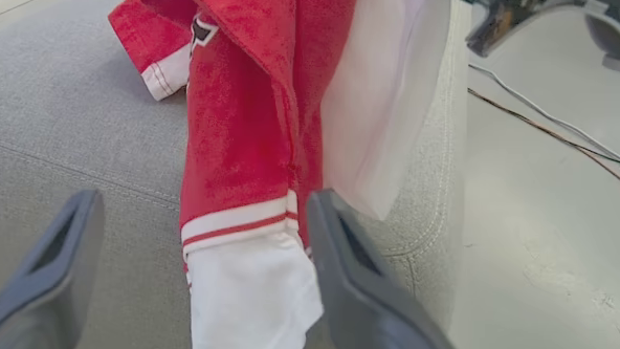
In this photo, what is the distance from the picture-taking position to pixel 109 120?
396 mm

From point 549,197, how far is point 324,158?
3.027 ft

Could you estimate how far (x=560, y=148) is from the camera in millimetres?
1278

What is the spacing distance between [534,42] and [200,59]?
1.77m

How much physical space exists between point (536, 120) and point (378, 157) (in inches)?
47.66

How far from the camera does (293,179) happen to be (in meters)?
0.27

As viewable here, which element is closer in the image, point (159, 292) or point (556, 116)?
point (159, 292)

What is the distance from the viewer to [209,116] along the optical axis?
0.839 ft

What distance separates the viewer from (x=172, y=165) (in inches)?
14.85

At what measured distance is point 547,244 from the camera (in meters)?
0.97

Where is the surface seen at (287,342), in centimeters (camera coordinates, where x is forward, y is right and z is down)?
(27.8, -1.2, 9.0)

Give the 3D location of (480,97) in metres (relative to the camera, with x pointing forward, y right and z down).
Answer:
(1.410, 0.413, -0.191)

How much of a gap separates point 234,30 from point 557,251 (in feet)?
2.91

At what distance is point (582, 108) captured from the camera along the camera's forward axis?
4.845 feet

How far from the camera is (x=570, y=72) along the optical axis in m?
1.65

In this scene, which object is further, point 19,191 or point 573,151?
point 573,151

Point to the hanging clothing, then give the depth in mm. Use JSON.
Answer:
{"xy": [250, 27], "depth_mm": 218}
